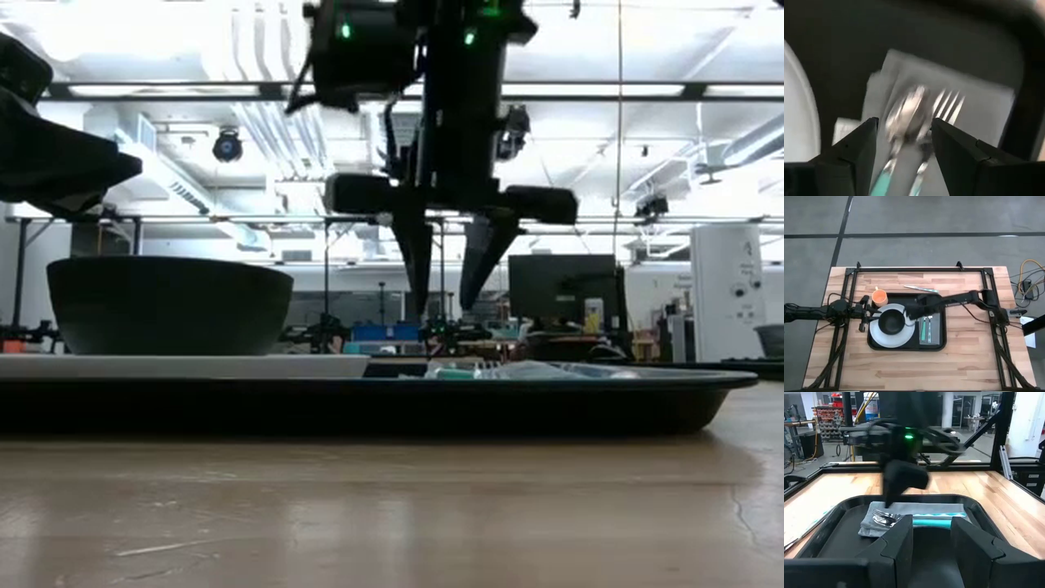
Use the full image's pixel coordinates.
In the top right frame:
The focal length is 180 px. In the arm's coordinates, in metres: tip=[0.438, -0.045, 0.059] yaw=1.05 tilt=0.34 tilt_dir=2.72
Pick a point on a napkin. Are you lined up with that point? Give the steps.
Napkin: at (979, 103)
Spot straight below the gripper: (904, 116)
Offset right in the picture ~ 0.074 m
Offset up in the picture ~ 0.011 m
Picture right, in the arm's axes = (cos(yaw), sin(yaw)) = (cos(1.05), sin(1.05)) = (0.498, 0.867)
Picture up, in the arm's axes = (-sin(yaw), cos(yaw)) = (-0.867, 0.498)
Move = offset right * picture right + offset up * picture up = 0.074 * (0.498, 0.867) + 0.011 * (-0.867, 0.498) = (0.027, 0.070) m
Goal = tip + move = (0.438, -0.045) + (0.027, 0.070) = (0.465, 0.025) m
Length of the move = sqrt(0.027**2 + 0.070**2) = 0.075 m
Lined up (within 0.02 m)? 0.075 >= 0.02, so no
